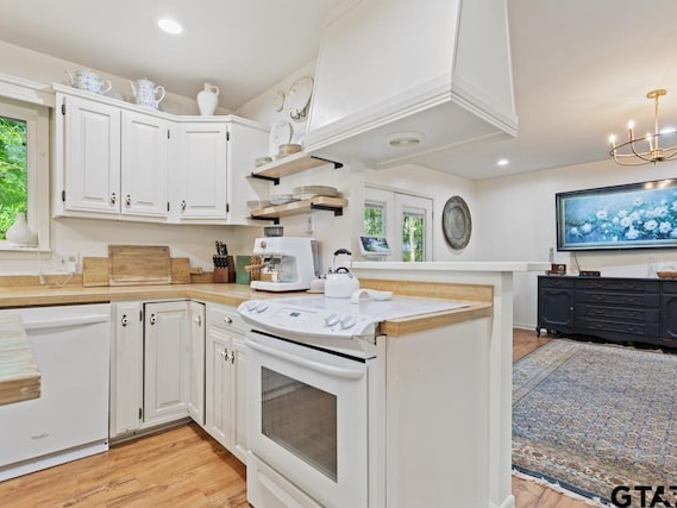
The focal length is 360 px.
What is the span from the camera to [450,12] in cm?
141

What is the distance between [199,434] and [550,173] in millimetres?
5568

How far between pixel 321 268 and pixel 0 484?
1.95 m

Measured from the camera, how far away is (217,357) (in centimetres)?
206

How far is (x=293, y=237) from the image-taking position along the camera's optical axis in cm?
243

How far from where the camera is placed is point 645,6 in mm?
1909

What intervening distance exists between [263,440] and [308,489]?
319 millimetres

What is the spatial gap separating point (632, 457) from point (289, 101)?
3040mm

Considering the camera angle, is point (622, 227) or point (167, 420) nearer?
point (167, 420)

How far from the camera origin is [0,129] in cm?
244

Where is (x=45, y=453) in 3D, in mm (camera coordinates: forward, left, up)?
(1938, 1531, -1047)

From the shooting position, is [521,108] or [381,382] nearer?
[381,382]

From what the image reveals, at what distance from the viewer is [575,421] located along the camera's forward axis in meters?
2.32

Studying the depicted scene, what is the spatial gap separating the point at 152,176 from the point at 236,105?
3.51ft

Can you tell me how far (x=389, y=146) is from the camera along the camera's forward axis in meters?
1.94

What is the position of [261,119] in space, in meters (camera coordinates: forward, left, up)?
(3.04, 0.64, 1.12)

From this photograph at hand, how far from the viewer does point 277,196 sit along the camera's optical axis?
2.44 metres

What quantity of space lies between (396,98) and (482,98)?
35 cm

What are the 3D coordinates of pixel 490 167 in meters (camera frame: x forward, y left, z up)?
(5.25, -2.24, 1.28)

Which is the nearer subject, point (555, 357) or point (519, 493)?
point (519, 493)

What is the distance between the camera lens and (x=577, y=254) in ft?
16.5

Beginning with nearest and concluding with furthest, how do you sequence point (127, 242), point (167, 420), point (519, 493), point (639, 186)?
point (519, 493) → point (167, 420) → point (127, 242) → point (639, 186)

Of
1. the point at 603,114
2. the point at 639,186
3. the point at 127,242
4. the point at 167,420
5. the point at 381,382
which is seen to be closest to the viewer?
the point at 381,382
